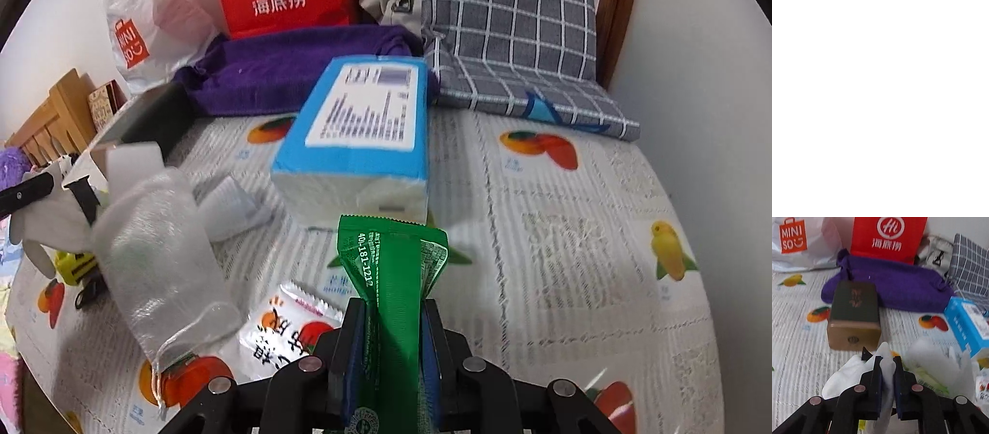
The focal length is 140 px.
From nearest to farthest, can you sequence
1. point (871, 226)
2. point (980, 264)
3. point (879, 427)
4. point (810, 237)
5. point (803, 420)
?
1. point (803, 420)
2. point (879, 427)
3. point (810, 237)
4. point (871, 226)
5. point (980, 264)

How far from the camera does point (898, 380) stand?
0.085 m

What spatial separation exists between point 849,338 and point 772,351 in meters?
0.149

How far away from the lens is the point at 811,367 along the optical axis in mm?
201

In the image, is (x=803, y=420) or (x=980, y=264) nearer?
(x=803, y=420)

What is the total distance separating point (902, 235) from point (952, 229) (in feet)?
0.993

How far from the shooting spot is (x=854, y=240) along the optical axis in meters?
0.390

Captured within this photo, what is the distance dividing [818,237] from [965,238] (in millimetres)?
483

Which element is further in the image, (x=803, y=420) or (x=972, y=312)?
(x=972, y=312)

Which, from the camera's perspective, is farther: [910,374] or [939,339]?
[939,339]

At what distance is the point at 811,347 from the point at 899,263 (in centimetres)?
38.4

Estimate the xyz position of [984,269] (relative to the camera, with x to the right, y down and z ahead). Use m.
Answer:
(0.445, -0.240, 0.462)

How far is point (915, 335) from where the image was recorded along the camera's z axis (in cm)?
29.2

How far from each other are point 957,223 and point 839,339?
2.203 ft

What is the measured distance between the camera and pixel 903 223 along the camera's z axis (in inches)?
14.03

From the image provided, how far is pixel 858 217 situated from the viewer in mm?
334

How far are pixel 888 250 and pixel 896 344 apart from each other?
324mm

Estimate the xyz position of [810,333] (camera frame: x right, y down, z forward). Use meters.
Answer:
(-0.130, 0.015, 0.244)

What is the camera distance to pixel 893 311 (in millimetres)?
327

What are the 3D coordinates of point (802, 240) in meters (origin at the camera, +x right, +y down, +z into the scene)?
(-0.203, -0.217, 0.282)

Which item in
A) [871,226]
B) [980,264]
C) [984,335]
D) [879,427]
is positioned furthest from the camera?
[980,264]

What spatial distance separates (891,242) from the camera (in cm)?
40.4

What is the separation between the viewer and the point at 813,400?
0.207ft
